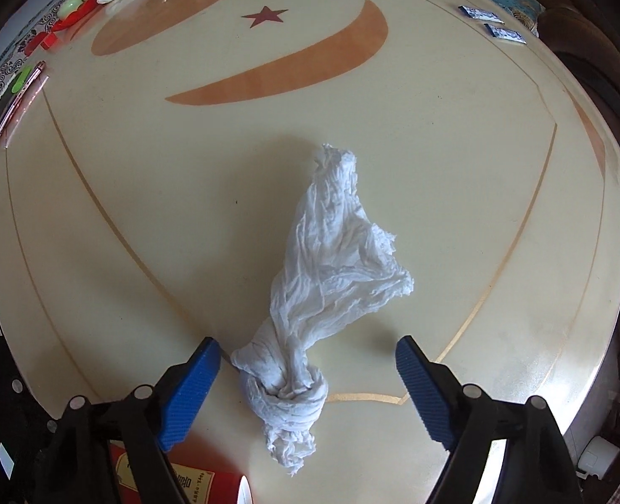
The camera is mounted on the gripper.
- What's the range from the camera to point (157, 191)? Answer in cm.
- 12.5 centimeters
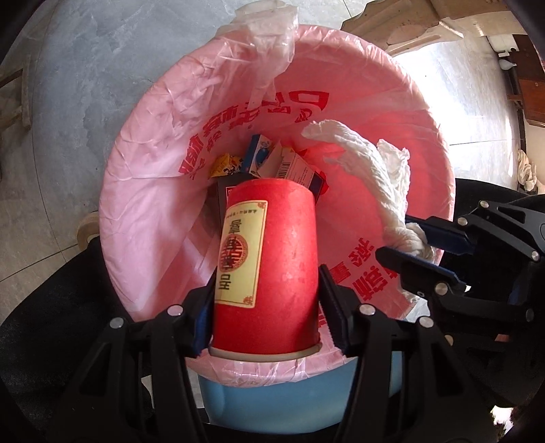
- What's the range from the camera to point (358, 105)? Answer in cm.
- 13.9 centimeters
